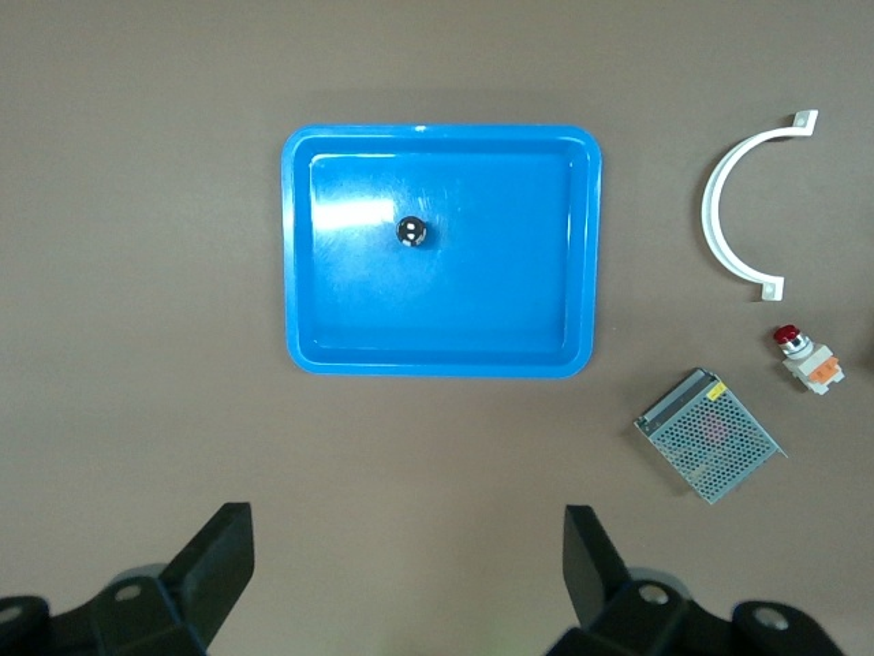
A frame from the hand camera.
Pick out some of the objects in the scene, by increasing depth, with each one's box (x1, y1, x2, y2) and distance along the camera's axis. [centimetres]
- white curved handle: [702, 109, 818, 301], 53.7 cm
- black round knob: [396, 216, 427, 247], 54.6 cm
- metal power supply: [635, 369, 785, 504], 57.9 cm
- blue plastic tray: [281, 126, 601, 377], 59.2 cm

